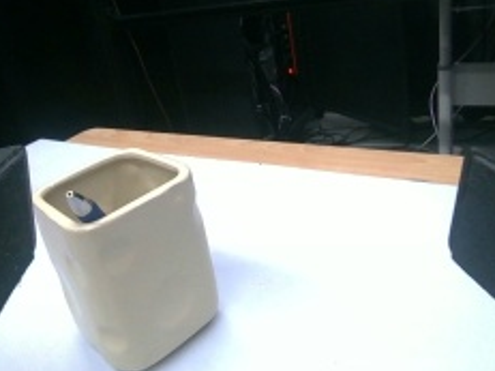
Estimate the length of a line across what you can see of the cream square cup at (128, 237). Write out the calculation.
Real size ≈ 12.6 cm
Opposite edges: (99, 161), (172, 349)
Apparent size = sqrt((172 - 99)^2 + (349 - 161)^2) = 202 px
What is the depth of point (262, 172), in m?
0.49
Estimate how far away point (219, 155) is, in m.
0.59
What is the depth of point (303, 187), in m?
0.45
